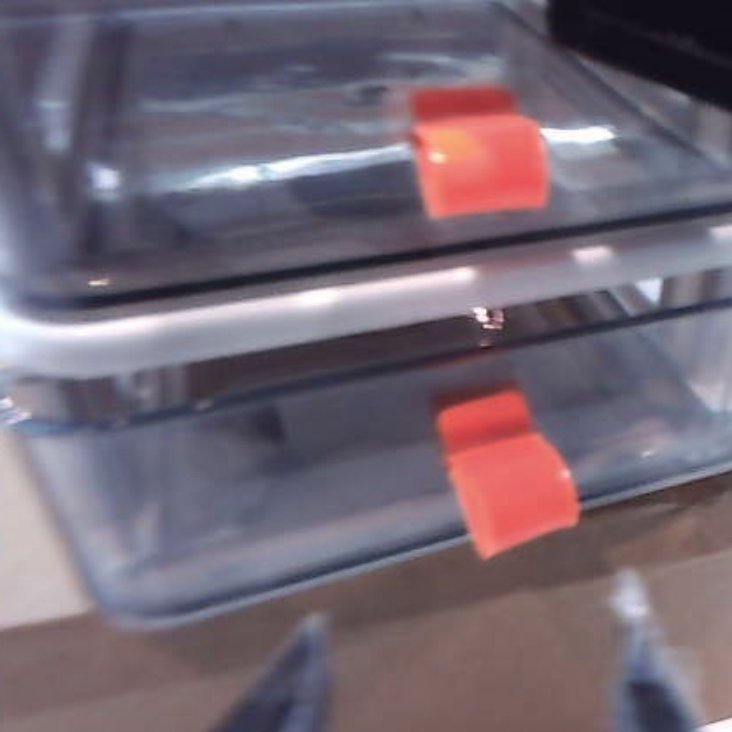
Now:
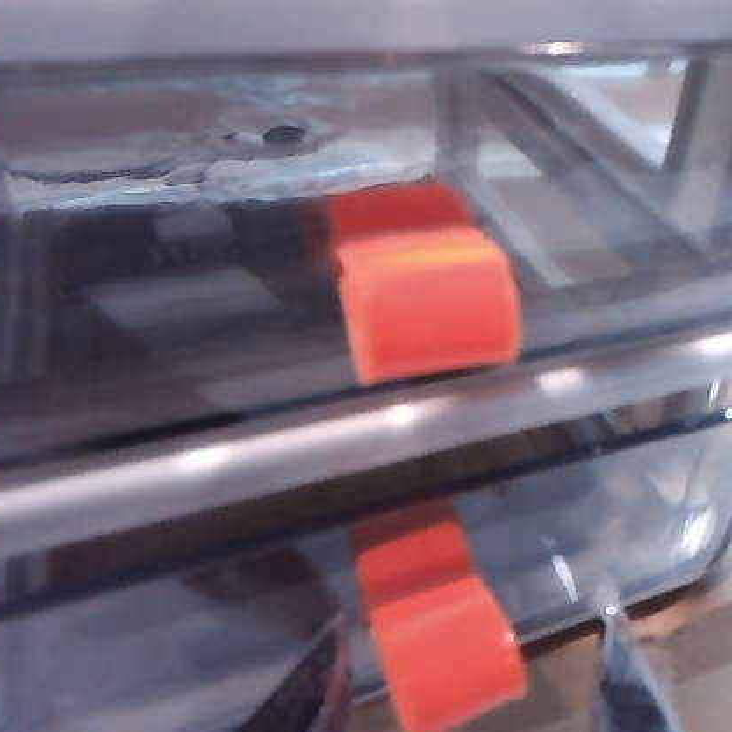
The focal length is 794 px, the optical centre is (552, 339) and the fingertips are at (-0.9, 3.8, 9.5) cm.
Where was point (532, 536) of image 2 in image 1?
[584, 409]
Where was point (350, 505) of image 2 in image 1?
[426, 354]
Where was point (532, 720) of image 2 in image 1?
[585, 576]
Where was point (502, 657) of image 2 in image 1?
[560, 488]
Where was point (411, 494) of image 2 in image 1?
[479, 348]
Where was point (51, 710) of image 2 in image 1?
[192, 523]
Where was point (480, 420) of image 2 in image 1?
[527, 277]
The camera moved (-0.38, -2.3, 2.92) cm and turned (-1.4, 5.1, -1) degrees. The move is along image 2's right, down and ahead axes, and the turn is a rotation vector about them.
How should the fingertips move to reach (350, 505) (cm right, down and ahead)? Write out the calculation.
Match in image 1: (426, 354)
Lens distortion: small
Corrected for the turn = (426, 354) rotated by (1.4, -5.1, 1) degrees = (352, 332)
Disparity in y = 332 - 505 = -173 px
Pixels from centre = 332 - 339 = -7 px
Depth = (focal length * move down - pixels from centre * move ahead) / disparity = (794 * (-2.3) - (-7) * 2.92) / (-173) = (-1826.2 - (-20.44)) / (-173) = -1805.76 / (-173) = 10.4 cm
Right of the camera = (x - centre x) * depth / focal length = (350 - 552) * 10.4 / 794 = -2.6 cm
Down from the camera = (y - centre y) * depth / focal length = (505 - 339) * 10.4 / 794 = 2.2 cm
From the fingertips = (right, down, depth) - fingertips = (-2.6, 2.2, 10.4) - (-0.9, 3.8, 9.5) = (-1.7, -1.6, 0.9) cm
Between the fingers? no
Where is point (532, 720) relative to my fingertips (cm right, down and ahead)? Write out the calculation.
Match in image 1: (585, 576)
Lens distortion: small
Corrected for the turn = (585, 576) rotated by (1.4, -5.1, 1) degrees = (510, 555)
Disparity in y = 555 - 720 = -165 px
Pixels from centre = 555 - 339 = 216 px
Depth = (focal length * move down - pixels from centre * move ahead) / disparity = (794 * (-2.3) - 216 * 2.92) / (-165) = (-1826.2 - 630.72) / (-165) = -2456.92 / (-165) = 14.9 cm
Right of the camera = (x - centre x) * depth / focal length = (532 - 552) * 14.9 / 794 = -0.4 cm
Down from the camera = (y - centre y) * depth / focal length = (720 - 339) * 14.9 / 794 = 7.1 cm
From the fingertips = (right, down, depth) - fingertips = (-0.4, 7.1, 14.9) - (-0.9, 3.8, 9.5) = (0.5, 3.3, 5.4) cm
Between the fingers? no
